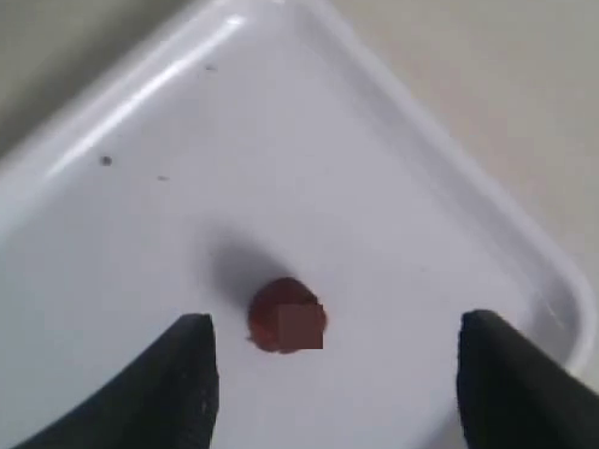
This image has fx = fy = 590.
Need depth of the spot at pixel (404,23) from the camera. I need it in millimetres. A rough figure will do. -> 231
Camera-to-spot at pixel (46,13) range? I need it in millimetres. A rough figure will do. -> 223
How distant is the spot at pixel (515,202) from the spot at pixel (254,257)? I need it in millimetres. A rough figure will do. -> 102
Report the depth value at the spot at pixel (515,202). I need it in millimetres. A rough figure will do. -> 227
